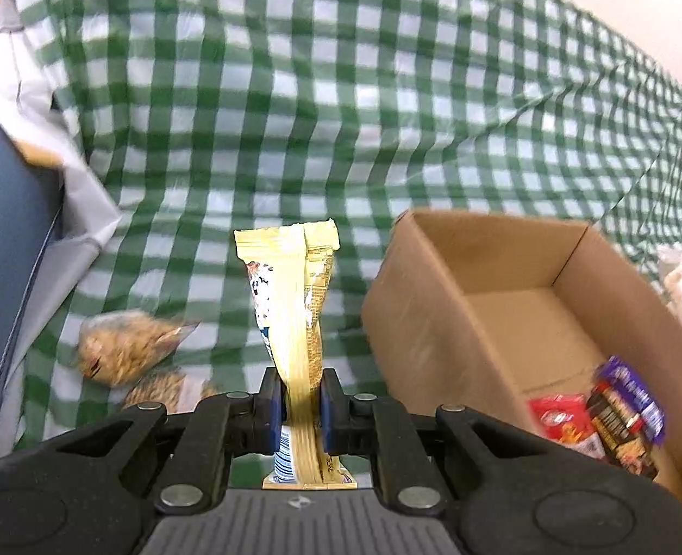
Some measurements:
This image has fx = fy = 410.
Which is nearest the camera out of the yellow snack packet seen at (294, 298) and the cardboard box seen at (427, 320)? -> the yellow snack packet
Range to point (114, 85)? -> 373 mm
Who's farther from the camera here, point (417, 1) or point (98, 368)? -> point (417, 1)
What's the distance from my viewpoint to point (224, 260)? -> 417 mm
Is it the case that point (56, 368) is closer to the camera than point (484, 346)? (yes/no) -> no
